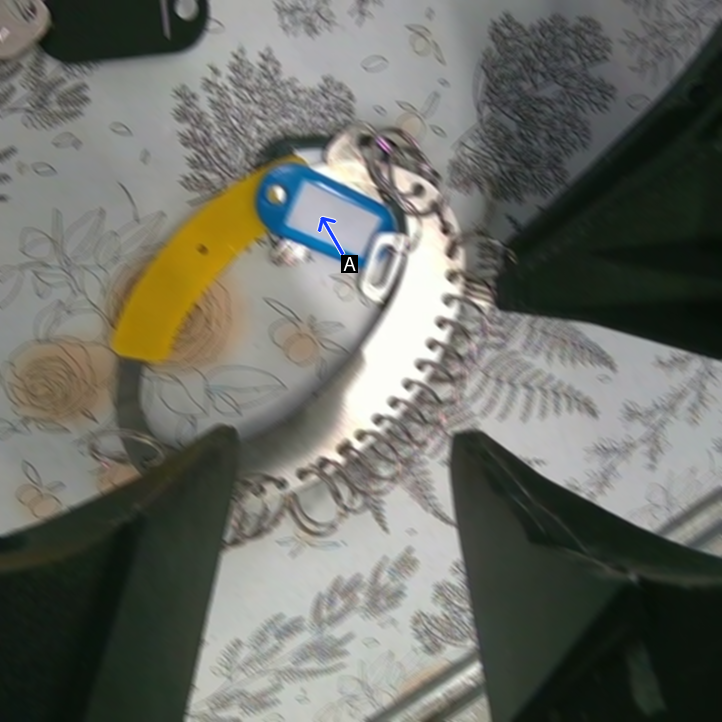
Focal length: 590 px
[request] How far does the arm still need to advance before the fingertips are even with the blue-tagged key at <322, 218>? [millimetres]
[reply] 71 millimeters along the approach axis.
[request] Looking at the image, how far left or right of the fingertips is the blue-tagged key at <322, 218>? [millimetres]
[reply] Estimate: 6 millimeters to the left.
